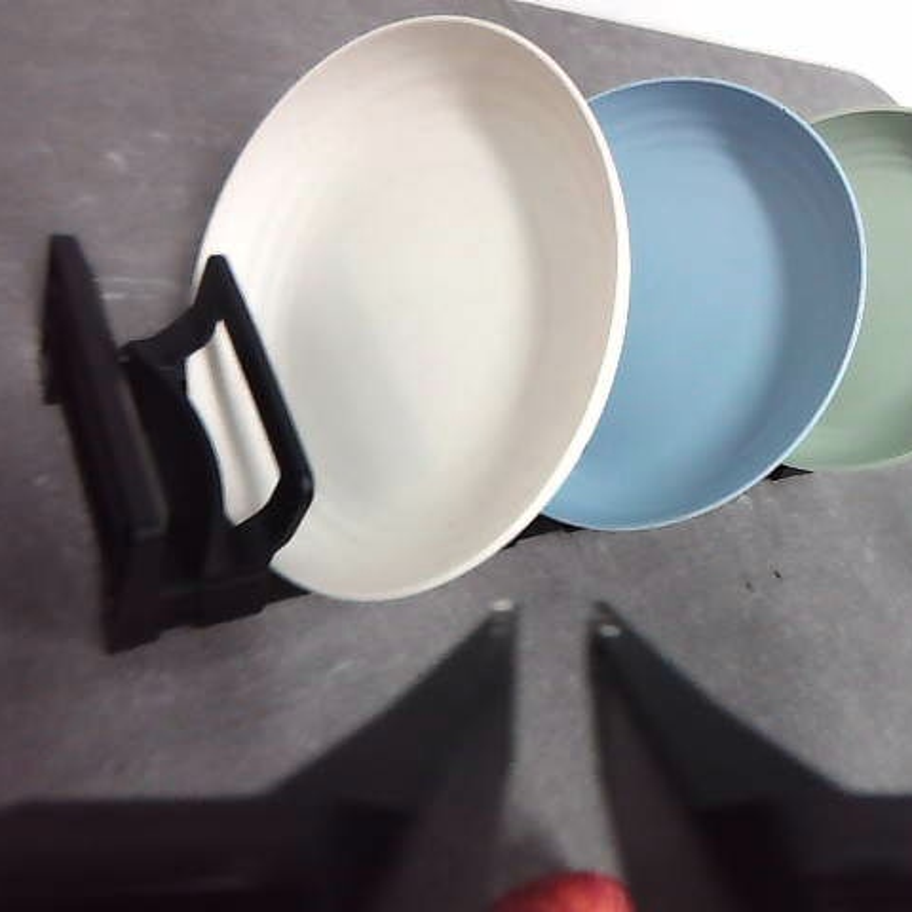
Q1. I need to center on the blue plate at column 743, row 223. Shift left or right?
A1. Pretty sure it's right.

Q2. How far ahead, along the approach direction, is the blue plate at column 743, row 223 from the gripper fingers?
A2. I'd say 28.1 centimetres.

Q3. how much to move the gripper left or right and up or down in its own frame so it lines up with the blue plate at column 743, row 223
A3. You'd move 8.4 centimetres right and 3.5 centimetres up.

